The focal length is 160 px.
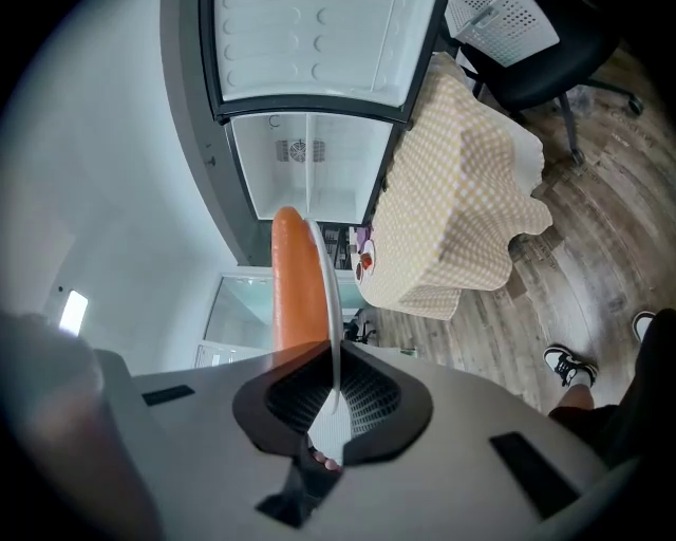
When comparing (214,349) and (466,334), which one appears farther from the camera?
(214,349)

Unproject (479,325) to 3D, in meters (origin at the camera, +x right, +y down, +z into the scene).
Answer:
(0.827, 0.352, 0.739)

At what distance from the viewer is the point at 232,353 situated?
1.402 meters

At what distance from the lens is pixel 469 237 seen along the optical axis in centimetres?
26.0

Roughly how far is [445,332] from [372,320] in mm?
1781

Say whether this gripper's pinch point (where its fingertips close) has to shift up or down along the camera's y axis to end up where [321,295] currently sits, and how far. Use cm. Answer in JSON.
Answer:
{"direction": "up", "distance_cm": 3.3}

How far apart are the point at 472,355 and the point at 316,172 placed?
4.346ft

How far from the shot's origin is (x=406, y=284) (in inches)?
14.11

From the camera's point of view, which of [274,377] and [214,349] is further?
[214,349]

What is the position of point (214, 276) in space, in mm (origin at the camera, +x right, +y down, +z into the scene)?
(-1724, 132, 1881)

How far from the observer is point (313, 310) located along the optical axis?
10.8 centimetres

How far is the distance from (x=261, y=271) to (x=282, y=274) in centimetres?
212.0

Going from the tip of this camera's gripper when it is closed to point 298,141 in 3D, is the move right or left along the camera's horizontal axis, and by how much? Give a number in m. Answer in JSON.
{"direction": "left", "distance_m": 0.142}

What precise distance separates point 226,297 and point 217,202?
1.259m

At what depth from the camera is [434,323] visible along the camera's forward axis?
45.69 inches

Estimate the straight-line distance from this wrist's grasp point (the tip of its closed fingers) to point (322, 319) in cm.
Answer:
1.7

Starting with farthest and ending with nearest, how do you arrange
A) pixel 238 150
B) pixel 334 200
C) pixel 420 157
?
1. pixel 334 200
2. pixel 238 150
3. pixel 420 157

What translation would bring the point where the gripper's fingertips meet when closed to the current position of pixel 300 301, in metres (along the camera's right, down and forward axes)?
(-0.020, -0.029, 0.001)

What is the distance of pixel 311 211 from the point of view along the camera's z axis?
58.8cm

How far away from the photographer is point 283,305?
0.107 meters

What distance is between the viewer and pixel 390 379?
0.063 m

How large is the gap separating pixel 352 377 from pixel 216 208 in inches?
76.79

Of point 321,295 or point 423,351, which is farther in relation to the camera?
point 423,351

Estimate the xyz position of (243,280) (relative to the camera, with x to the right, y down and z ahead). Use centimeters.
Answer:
(-129.7, 18.6, 196.1)

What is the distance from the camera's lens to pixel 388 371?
0.068 metres

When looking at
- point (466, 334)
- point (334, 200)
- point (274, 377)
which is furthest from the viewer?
point (466, 334)

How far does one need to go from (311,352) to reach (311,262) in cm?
5.9
